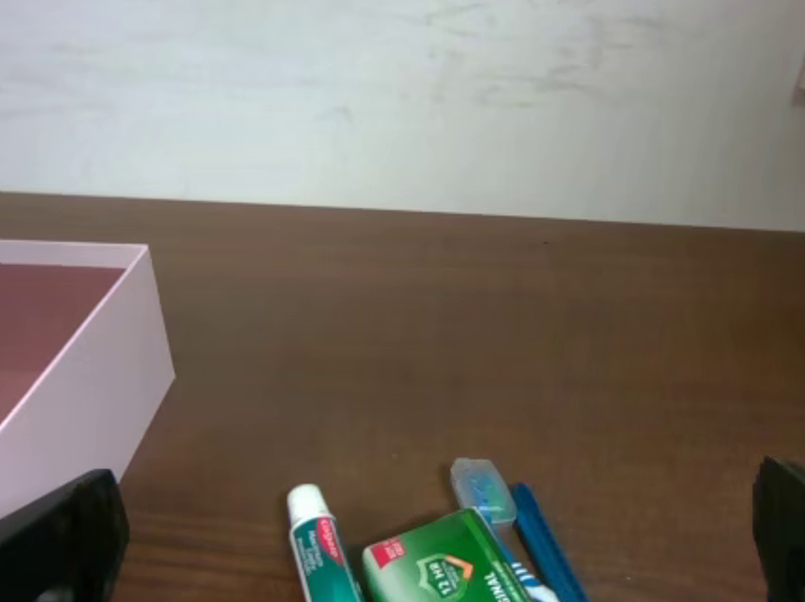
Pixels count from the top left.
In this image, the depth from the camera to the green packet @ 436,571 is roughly 24.0 cm.
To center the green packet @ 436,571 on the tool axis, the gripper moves 0.7 cm to the right and 13.4 cm down.
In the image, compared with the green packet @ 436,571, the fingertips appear higher.
